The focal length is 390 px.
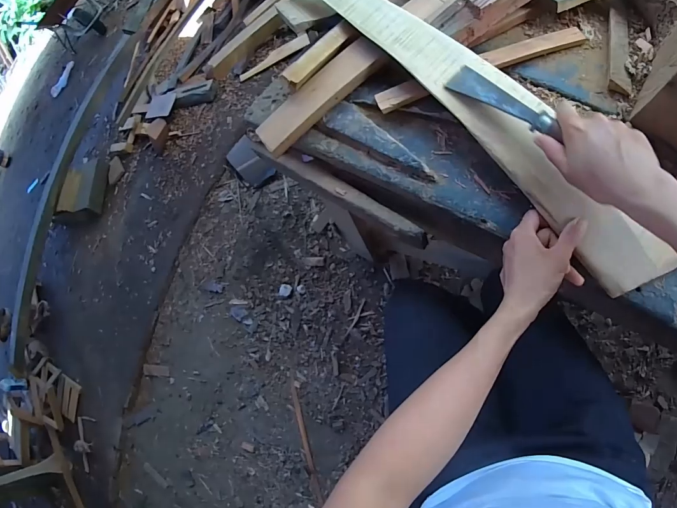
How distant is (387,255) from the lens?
1083mm

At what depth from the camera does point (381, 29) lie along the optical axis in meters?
0.45

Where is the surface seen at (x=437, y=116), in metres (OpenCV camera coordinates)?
(0.119, -0.173, 0.458)

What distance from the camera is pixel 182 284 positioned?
4.340 feet

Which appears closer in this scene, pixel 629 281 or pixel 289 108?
pixel 629 281

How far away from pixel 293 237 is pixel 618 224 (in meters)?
1.00

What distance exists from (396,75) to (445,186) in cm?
17.7

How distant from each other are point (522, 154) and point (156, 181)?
1445 millimetres

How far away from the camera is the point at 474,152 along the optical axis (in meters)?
0.45

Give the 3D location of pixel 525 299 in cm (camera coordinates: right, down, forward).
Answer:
(18.1, 4.5, 35.1)

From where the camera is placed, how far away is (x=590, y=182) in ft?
0.92

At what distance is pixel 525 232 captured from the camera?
376 millimetres

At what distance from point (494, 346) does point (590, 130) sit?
0.712 feet

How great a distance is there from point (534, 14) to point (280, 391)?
3.840 feet

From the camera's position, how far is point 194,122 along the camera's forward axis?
144.7 centimetres

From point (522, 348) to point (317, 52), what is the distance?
49.2 centimetres

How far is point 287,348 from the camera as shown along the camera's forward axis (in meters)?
1.20

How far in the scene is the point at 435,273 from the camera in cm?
104.5

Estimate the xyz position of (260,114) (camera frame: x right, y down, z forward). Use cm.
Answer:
(-13.0, -21.6, 58.1)
